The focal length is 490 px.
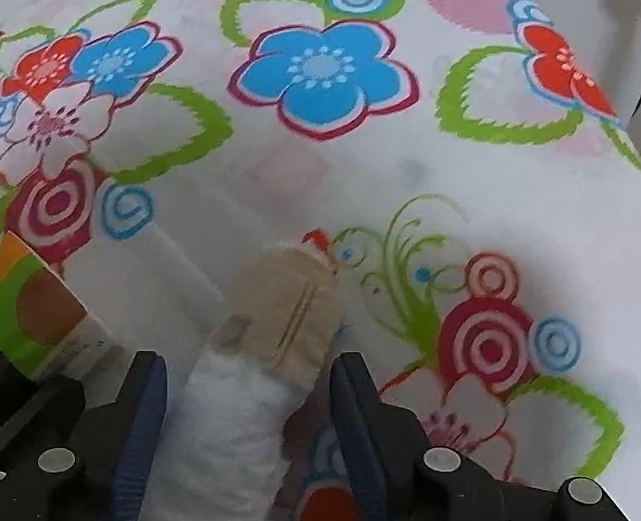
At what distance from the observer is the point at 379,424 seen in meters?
0.092

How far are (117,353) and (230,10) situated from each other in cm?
19.5

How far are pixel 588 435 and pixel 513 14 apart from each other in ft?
0.668

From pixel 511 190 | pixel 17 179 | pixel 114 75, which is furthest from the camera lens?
pixel 114 75

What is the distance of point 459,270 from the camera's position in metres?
0.145

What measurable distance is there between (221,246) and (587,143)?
0.473 ft

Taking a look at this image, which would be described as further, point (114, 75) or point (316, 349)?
point (114, 75)

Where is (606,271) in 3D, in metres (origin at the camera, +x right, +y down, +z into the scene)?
(0.093, 0.004, 0.140)

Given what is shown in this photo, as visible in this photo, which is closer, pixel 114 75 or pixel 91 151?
pixel 91 151

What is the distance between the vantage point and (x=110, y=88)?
0.213 meters

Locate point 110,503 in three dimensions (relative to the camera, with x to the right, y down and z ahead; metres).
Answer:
(-0.032, 0.040, 0.067)

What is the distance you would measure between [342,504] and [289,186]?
104 millimetres

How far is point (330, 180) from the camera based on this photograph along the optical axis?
0.168 meters

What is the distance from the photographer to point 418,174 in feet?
0.545

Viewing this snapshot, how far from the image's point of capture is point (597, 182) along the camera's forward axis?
158mm

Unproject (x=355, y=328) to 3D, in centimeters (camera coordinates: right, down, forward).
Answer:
(1.0, 1.9, 13.8)

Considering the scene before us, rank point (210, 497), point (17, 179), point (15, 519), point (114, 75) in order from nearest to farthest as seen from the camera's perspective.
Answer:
1. point (15, 519)
2. point (210, 497)
3. point (17, 179)
4. point (114, 75)

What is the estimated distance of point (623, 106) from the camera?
567 mm

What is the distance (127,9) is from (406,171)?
0.216 m

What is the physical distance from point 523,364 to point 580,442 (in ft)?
0.093

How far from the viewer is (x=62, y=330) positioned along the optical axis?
12.0 cm

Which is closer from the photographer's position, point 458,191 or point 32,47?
point 458,191

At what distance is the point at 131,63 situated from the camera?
224mm
